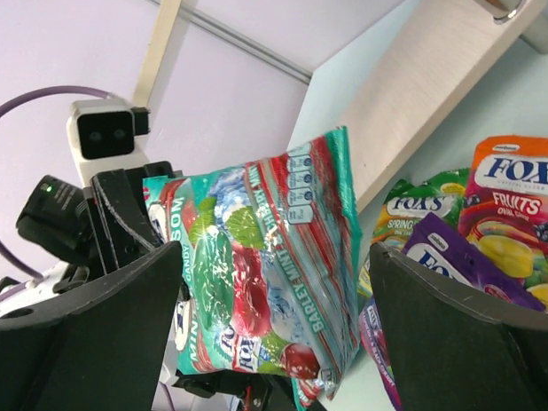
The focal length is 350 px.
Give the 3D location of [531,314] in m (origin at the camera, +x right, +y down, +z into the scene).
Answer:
(0.053, 0.022, 0.069)

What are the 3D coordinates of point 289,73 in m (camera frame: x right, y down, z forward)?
(0.045, -0.385, 1.008)

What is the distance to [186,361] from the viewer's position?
0.637 feet

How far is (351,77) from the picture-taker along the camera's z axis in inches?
29.02

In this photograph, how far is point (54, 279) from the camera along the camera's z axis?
398mm

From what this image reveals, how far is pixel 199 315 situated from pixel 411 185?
336 mm

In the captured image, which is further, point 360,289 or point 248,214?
point 360,289

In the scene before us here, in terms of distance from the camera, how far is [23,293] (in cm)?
42.6

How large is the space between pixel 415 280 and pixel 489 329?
0.113ft

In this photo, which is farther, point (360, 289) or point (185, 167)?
point (185, 167)

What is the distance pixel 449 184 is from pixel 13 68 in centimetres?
93.9

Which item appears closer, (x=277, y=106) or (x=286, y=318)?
(x=286, y=318)

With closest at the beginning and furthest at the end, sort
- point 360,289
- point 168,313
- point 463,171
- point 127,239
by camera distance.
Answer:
point 168,313, point 127,239, point 463,171, point 360,289

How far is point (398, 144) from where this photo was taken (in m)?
0.396

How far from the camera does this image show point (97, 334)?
79 millimetres

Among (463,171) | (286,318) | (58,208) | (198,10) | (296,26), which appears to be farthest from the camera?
(198,10)

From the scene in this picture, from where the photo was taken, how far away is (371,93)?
1.662ft

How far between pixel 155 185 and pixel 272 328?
0.396 ft

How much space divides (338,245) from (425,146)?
34.3 centimetres

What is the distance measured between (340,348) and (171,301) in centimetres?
7.9

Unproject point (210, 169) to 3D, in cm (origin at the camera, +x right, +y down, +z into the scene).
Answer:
(-17.3, -9.9, 94.9)

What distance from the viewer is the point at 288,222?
0.537 feet

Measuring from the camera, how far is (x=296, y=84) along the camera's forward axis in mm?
1027
